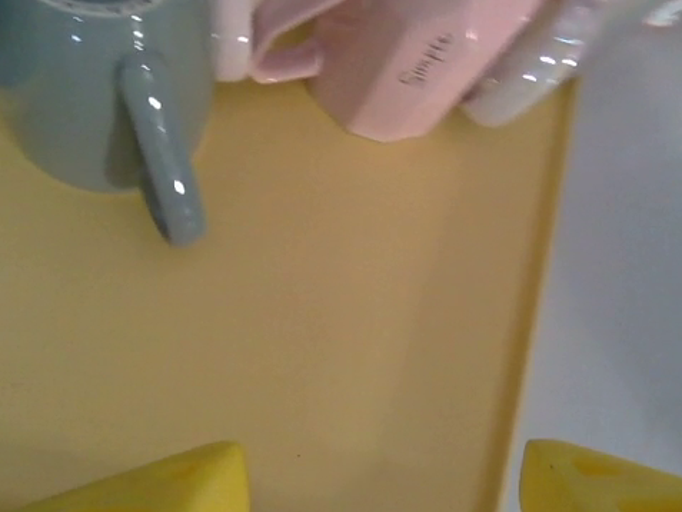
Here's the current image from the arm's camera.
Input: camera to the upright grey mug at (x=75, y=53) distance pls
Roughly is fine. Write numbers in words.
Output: Sixteen centimetres
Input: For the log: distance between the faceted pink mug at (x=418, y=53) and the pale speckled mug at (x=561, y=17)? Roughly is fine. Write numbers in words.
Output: Six centimetres
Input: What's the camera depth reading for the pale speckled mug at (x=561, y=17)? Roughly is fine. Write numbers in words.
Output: Twenty-one centimetres
